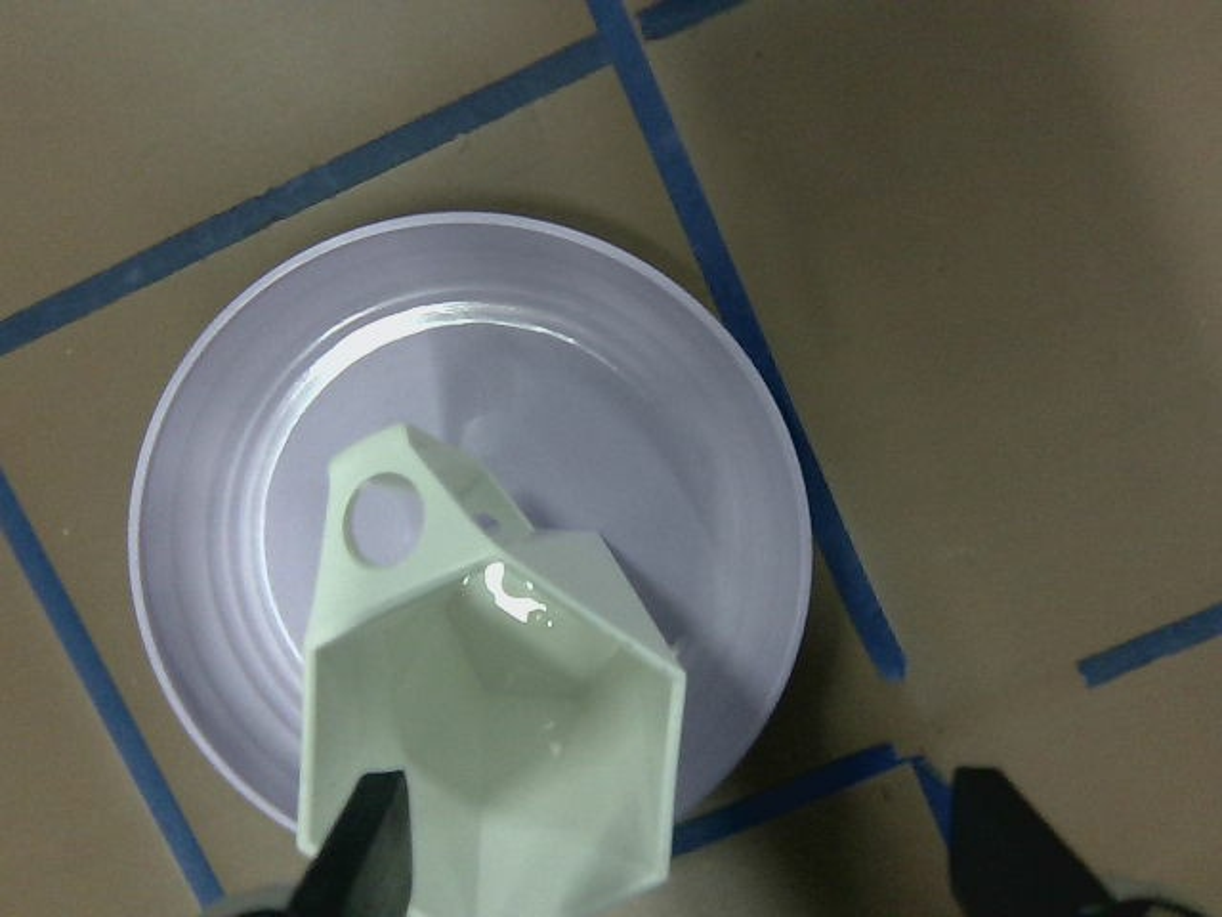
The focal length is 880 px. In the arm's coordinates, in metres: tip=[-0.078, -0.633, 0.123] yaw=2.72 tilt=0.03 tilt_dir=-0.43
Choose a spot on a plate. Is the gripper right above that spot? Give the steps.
Plate: pixel (631, 383)
Spot straight below the gripper: (678, 723)
Gap right in the image: about -0.010 m
Gap up in the image: about 0.070 m
Image right, in the arm's axes = (cos(yaw), sin(yaw)) = (cos(2.72), sin(2.72)) = (-0.912, 0.409)
Image up, in the arm's axes = (-sin(yaw), cos(yaw)) = (-0.409, -0.912)
Move = gap right * image right + gap up * image up = -0.010 * (-0.912, 0.409) + 0.070 * (-0.409, -0.912) = (-0.020, -0.068) m
Target = tip + move = (-0.078, -0.633) + (-0.020, -0.068) = (-0.098, -0.701) m
Length of the move = sqrt((-0.020)^2 + (-0.068)^2) = 0.071 m
Lined up (within 0.02 m)? 0.071 >= 0.02, so no
